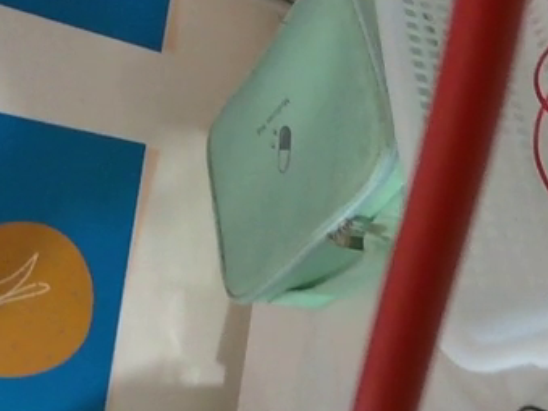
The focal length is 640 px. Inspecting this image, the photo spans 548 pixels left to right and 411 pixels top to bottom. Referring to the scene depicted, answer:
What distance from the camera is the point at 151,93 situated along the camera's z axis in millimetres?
747

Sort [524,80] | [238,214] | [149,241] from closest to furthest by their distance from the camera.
[524,80], [238,214], [149,241]

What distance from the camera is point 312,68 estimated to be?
519 mm

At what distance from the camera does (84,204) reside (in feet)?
2.332

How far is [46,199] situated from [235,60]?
0.919ft

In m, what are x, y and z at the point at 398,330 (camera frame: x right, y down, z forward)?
(0.009, 0.009, 0.043)

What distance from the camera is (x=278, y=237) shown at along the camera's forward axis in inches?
20.60

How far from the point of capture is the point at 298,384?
62.3cm

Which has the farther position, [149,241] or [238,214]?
[149,241]

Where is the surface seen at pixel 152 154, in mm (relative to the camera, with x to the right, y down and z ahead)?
(-138, -58, 748)

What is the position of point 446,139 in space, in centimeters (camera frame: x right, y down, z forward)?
(1.1, -0.4, 4.1)

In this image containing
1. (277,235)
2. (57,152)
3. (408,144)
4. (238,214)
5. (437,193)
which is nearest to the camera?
(437,193)

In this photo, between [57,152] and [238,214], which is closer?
[238,214]

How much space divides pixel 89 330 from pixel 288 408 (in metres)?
0.241

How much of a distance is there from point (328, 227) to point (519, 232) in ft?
0.469

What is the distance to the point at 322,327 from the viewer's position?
603 millimetres

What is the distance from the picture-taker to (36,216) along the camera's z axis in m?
0.687

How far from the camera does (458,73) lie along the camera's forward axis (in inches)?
1.60

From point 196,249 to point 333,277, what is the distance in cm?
30.4

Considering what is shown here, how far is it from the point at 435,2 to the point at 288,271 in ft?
0.752

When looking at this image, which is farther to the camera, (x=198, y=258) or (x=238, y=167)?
(x=198, y=258)

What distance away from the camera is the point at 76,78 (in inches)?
27.82

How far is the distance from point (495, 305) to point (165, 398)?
20.51 inches
